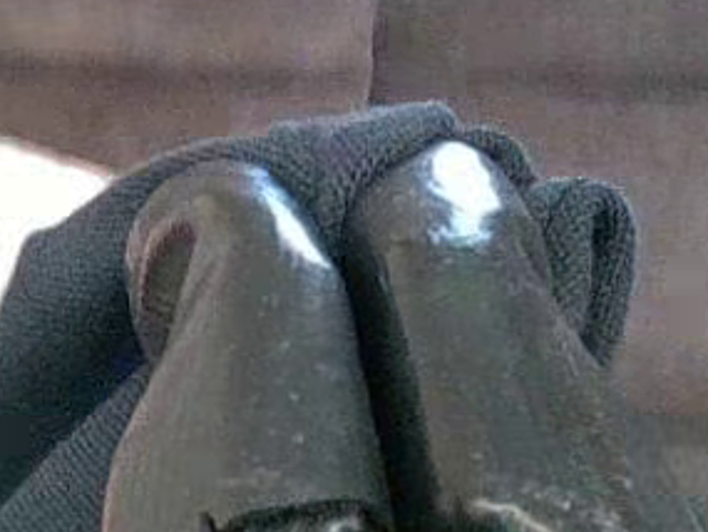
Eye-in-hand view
(1) What's the range from the camera to the surface at (113, 344), in centimetres?
Solution: Approximately 10.6 cm.
(2) From the camera's point of view, which is nearer: the surface at (207, 197) or the surface at (515, 381)?
Solution: The surface at (515, 381).
(3) As seen in the photo, which lies farther from the camera: the surface at (478, 41) or the surface at (272, 162)?
Solution: The surface at (478, 41).
